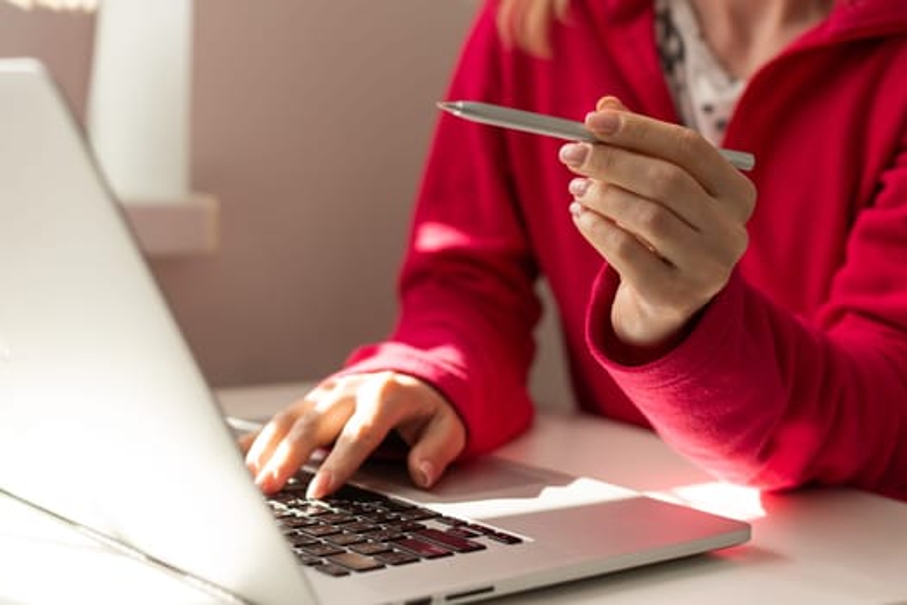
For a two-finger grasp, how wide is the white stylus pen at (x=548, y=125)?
Roughly 0.009 m.
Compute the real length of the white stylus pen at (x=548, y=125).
Roughly 0.155 m.
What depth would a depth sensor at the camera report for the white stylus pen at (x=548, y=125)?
Roughly 1.079 m.
